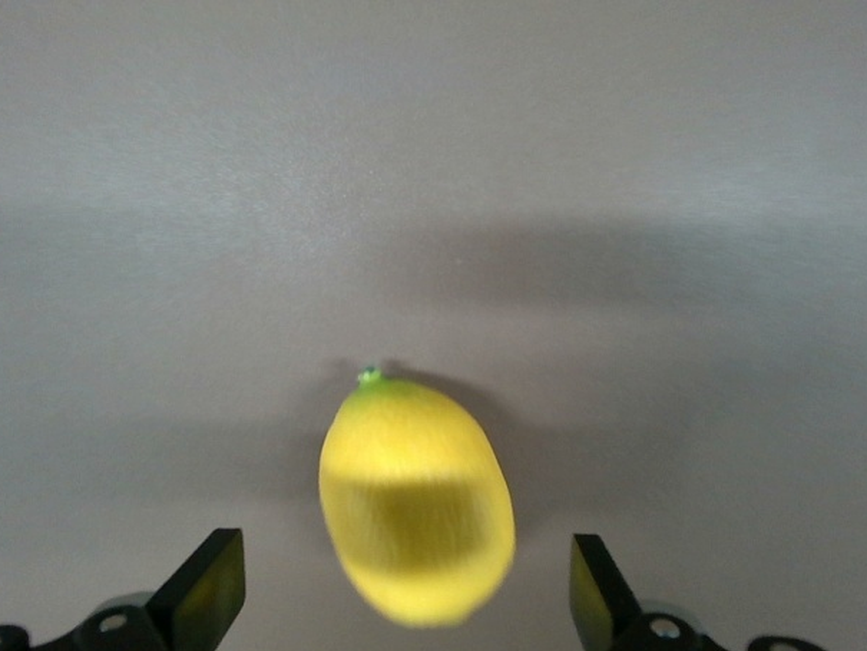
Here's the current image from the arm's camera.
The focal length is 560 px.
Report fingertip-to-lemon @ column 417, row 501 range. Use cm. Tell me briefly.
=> 2.2 cm, roughly.
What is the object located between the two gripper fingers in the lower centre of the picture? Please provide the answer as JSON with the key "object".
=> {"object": "lemon"}
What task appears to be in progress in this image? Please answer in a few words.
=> Picking up a piece of fruit
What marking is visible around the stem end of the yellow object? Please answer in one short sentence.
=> There is a green tint around the stem end.
